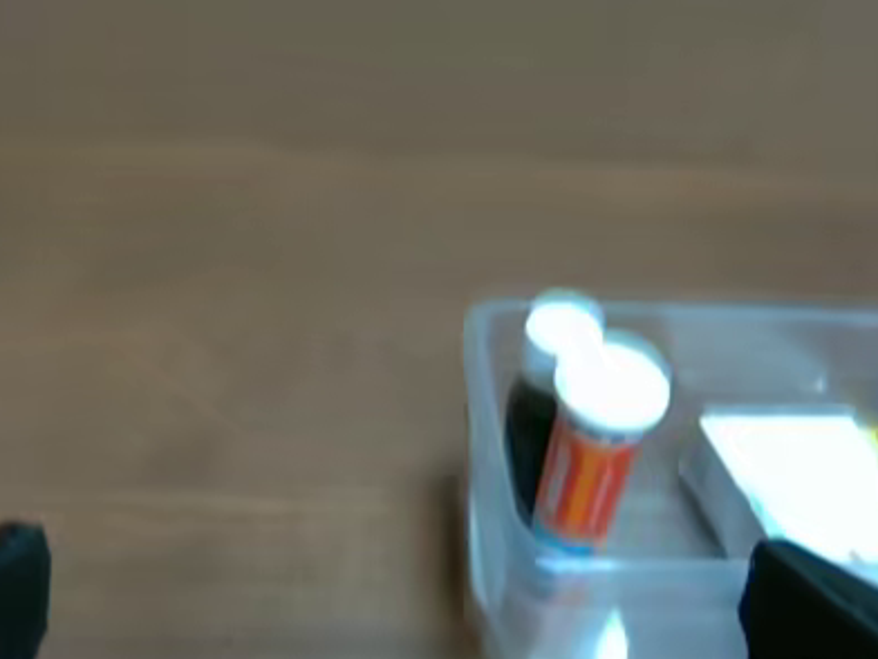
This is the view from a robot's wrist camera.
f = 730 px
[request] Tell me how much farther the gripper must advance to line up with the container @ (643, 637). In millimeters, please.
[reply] I'd say 105 mm.
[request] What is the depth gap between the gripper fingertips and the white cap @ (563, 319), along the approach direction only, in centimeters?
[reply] Looks like 17.5 cm.
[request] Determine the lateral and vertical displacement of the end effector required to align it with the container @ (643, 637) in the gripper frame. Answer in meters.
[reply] Aligning the claw with the container @ (643, 637) in the tool frame takes 0.087 m to the right and 0.141 m down.
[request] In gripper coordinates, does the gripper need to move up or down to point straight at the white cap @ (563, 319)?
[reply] In the gripper's own frame, the vertical direction toward the white cap @ (563, 319) is down.
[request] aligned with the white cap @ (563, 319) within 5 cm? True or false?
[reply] false
